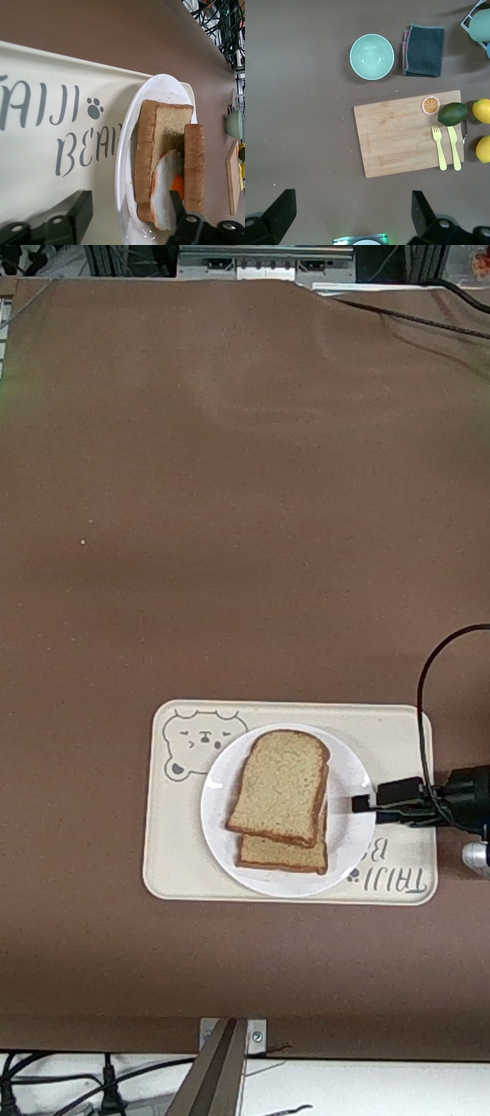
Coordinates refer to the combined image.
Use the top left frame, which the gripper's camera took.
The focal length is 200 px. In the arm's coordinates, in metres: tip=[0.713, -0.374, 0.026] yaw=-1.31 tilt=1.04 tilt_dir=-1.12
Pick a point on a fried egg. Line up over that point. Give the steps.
Fried egg: at (164, 189)
Where the gripper would land: (102, 194)
Error right in the image: about 0.058 m
Error up in the image: about -0.005 m, after correcting for the viewing angle (in raw pixels, the point is above the landing spot)
Image right, in the arm's axes = (cos(yaw), sin(yaw)) = (cos(-1.31), sin(-1.31)) = (0.258, -0.966)
Image up, in the arm's axes = (-sin(yaw), cos(yaw)) = (0.966, 0.258)
Move = error right * image right + error up * image up = 0.058 * (0.258, -0.966) + (-0.005) * (0.966, 0.258) = (0.010, -0.057) m
Goal = tip + move = (0.713, -0.374) + (0.010, -0.057) = (0.723, -0.431) m
Length of the move = sqrt(0.010^2 + (-0.057)^2) = 0.058 m
Lined up before the move (within 0.02 m)? 0.058 >= 0.02, so no
